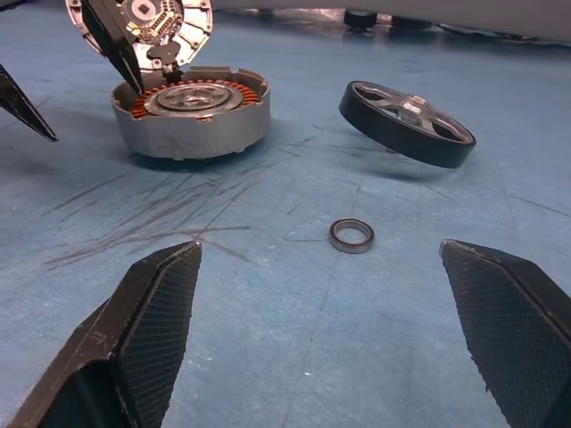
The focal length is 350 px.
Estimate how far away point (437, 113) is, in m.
0.230
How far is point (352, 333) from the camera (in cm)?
12.6
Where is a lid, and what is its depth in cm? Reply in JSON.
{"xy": [138, 13], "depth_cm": 24.6}
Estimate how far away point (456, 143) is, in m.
0.194
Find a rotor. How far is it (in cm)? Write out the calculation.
Pixel: (406, 126)
Endpoints: (344, 92), (468, 154)
Apparent size = √((468 - 344)² + (154 - 92)²) = 139 px
True size ≈ 8.1 cm
Distance from the camera = focal length · true size / apparent size = 350 · 8.1 / 139 = 20.4 cm
